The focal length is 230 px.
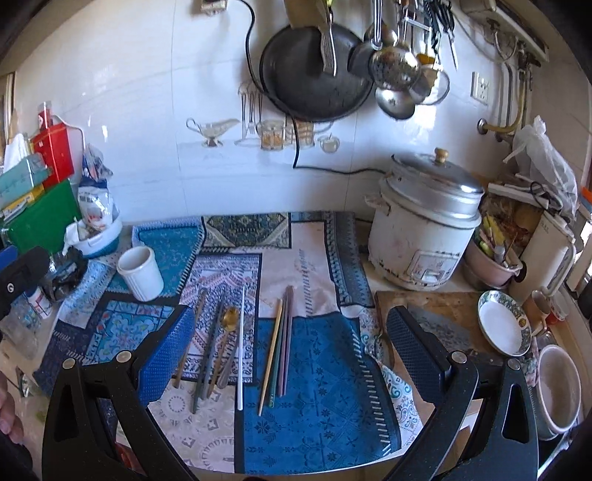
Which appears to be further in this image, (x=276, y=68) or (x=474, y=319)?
(x=474, y=319)

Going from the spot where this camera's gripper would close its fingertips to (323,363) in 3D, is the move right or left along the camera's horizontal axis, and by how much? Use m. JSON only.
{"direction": "right", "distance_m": 0.056}

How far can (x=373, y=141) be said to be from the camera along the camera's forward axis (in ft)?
1.64

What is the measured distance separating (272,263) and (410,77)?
539 mm

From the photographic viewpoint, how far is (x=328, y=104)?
0.40m

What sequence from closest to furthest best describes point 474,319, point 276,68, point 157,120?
point 276,68 → point 474,319 → point 157,120

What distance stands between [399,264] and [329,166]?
291mm

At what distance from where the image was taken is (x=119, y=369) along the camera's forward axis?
57mm

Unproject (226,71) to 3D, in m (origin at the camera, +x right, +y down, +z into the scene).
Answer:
(-0.140, -0.389, 0.391)

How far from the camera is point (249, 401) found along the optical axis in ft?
0.94

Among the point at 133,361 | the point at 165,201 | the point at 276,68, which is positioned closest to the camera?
the point at 133,361

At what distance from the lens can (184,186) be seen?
1.825ft

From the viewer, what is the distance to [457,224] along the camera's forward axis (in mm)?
339

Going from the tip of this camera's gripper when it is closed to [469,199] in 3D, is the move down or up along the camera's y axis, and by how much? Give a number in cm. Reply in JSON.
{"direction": "up", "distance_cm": 12.2}

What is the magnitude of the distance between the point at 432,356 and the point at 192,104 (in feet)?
1.95

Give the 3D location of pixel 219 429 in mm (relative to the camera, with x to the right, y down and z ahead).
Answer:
(-103, 271, 243)

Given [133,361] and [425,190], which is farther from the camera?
[425,190]

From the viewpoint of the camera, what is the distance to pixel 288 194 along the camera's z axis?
58.7 centimetres

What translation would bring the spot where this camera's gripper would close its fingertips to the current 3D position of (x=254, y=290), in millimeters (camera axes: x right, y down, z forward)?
(-76, 61, 347)

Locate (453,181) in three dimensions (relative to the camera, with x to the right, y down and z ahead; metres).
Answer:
(0.301, -0.115, 0.327)

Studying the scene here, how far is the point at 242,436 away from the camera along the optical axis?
238mm

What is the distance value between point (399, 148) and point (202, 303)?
1.970 ft

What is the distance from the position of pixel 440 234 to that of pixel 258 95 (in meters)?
0.48

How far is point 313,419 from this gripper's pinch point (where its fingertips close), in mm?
264

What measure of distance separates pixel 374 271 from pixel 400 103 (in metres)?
0.40

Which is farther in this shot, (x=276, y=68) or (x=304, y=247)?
(x=304, y=247)

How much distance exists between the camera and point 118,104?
0.39 m
